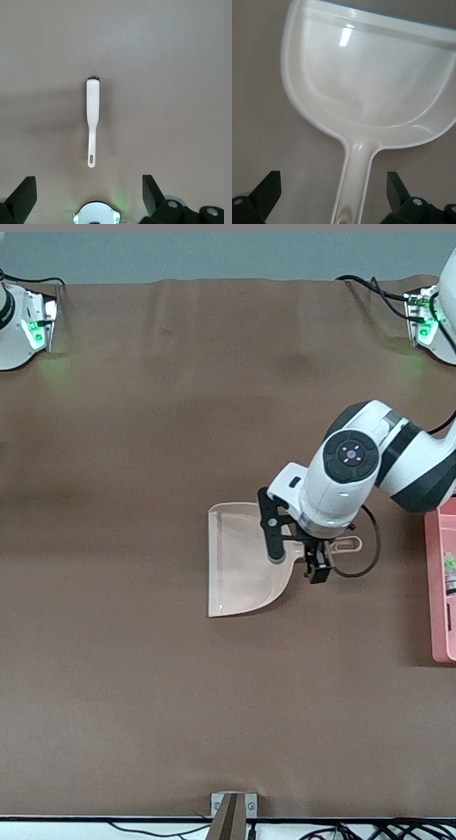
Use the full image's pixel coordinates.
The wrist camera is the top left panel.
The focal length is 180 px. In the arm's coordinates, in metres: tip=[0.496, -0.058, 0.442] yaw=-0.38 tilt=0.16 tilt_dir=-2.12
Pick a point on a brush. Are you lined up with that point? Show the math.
Brush: pixel (92, 117)
Going straight down, the gripper lands at: (100, 96)
Gap right in the image ≈ -0.024 m
Gap up in the image ≈ -0.067 m
Image right, in the arm's axes = (cos(yaw), sin(yaw)) = (cos(-0.38), sin(-0.38)) = (0.929, -0.371)
Image up, in the arm's axes = (-sin(yaw), cos(yaw)) = (0.371, 0.929)
Move = gap right · image right + gap up · image up = -0.024 · (0.929, -0.371) + (-0.067) · (0.371, 0.929) = (-0.047, -0.053) m
Target = tip + move = (0.496, -0.058) + (-0.047, -0.053) = (0.449, -0.111) m
Length of the move = √((-0.047)² + (-0.053)²) = 0.071 m
Lined up (within 0.02 m)? 0.071 ≥ 0.02, so no
